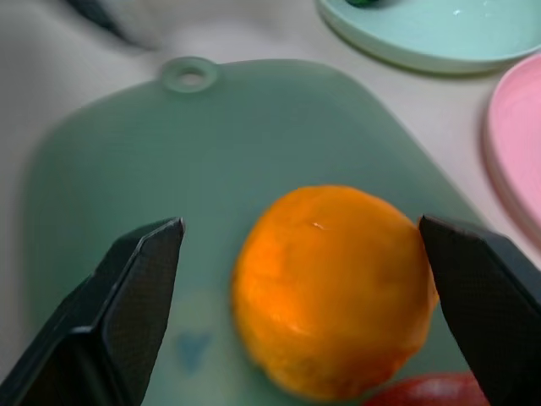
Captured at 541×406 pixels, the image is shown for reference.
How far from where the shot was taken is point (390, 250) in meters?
0.094

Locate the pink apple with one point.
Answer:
(430, 391)

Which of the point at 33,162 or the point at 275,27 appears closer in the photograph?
the point at 33,162

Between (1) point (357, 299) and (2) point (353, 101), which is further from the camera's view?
(2) point (353, 101)

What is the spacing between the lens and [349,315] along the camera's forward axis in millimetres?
86

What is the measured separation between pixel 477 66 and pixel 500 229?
0.124 metres

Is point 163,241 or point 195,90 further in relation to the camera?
point 195,90

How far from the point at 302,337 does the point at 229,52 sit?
0.207 m

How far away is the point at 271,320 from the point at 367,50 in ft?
0.722

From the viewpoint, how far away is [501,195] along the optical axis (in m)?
0.185

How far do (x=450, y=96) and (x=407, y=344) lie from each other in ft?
0.649

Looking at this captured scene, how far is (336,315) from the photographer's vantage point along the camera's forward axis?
8.6cm

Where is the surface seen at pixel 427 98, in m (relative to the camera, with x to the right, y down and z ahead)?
(0.109, -0.071, 0.225)

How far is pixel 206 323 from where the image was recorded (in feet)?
0.429

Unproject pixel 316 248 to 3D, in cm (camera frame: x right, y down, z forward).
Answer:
(1.5, 1.3, 9.6)

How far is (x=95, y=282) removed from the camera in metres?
0.063

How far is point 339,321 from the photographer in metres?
0.086

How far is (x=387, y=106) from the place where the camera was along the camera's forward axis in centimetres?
21.8
